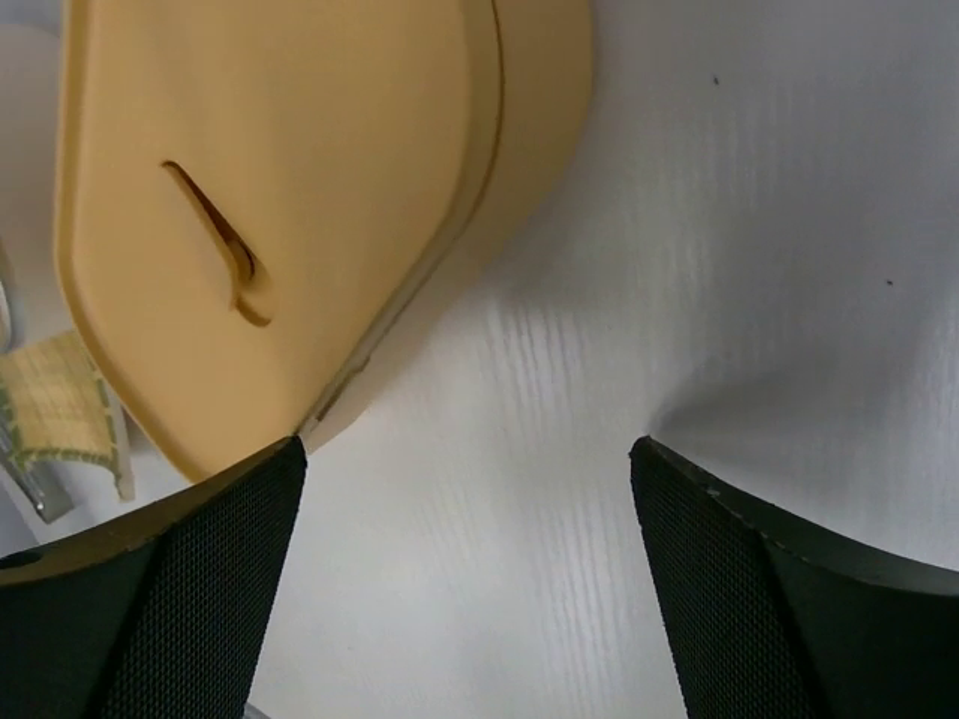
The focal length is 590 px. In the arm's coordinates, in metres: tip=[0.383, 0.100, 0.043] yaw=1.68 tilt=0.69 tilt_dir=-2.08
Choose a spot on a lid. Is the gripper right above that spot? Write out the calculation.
Lid: at (264, 165)
Where the gripper would land: (520, 395)
Offset right in the picture ≈ -0.035 m
Offset up in the picture ≈ 0.067 m
Picture right, in the arm's axes = (cos(yaw), sin(yaw)) = (cos(1.68), sin(1.68)) = (-0.109, 0.994)
Picture up, in the arm's axes = (-sin(yaw), cos(yaw)) = (-0.994, -0.109)
Move = offset right × picture right + offset up × picture up = -0.035 × (-0.109, 0.994) + 0.067 × (-0.994, -0.109) = (-0.063, -0.042) m
New position = tip + move = (0.383, 0.100) + (-0.063, -0.042) = (0.320, 0.058) m
Length of the move = √((-0.063)² + (-0.042)²) = 0.076 m
Lined up (within 0.02 m)? 0.076 ≥ 0.02, so no
